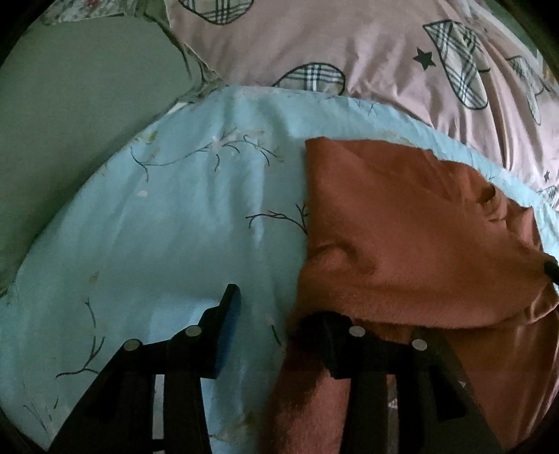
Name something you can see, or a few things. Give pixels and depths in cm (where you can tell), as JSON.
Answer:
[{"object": "grey-green pillow", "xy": [77, 105]}, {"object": "quilt", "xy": [157, 227], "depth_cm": 17.3}]

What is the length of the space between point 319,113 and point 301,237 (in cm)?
22.5

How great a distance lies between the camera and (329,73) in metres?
0.316

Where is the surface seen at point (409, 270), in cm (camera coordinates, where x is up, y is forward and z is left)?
(-2.6, 13.4, -9.8)

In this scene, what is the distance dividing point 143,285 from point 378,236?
18.1 centimetres

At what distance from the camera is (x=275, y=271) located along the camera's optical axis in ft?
0.509

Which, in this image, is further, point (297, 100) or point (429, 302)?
point (297, 100)

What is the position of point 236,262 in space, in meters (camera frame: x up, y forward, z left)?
(-0.021, 0.158, 0.029)

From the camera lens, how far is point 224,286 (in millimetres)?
146

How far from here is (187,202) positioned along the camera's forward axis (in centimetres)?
19.1

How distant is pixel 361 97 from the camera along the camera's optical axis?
33.0 cm

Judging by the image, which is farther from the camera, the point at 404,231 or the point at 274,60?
the point at 274,60

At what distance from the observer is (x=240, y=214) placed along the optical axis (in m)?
0.184

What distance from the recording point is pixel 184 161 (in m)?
0.226

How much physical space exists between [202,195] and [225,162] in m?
0.052

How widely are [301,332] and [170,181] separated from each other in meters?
0.195

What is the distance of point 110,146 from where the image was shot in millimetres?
206

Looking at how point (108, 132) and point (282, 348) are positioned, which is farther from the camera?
point (108, 132)
